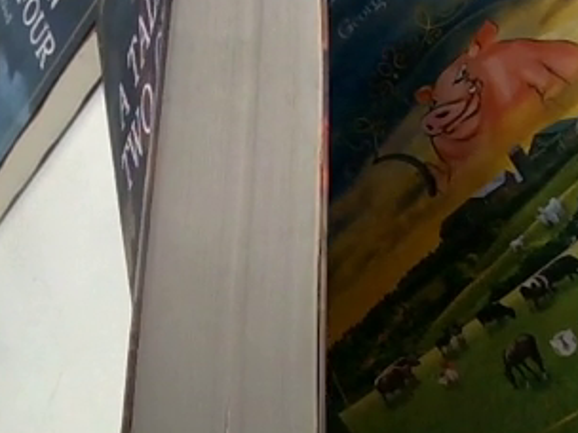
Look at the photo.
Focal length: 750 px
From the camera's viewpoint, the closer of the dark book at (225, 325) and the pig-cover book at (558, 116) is the dark book.
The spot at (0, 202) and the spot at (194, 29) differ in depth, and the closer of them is the spot at (194, 29).
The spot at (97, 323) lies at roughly 32 cm from the camera.
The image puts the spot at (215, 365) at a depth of 8 cm.
